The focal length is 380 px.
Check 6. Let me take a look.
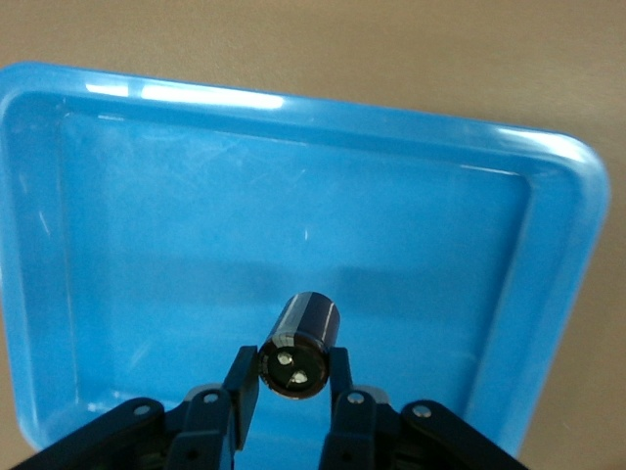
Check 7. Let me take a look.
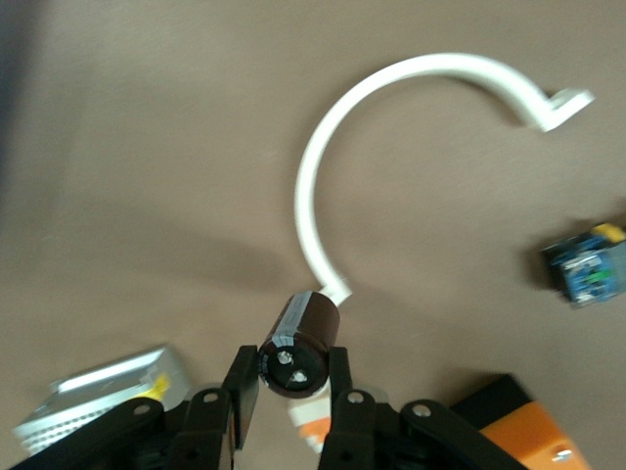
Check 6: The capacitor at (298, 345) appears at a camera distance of 144 mm.
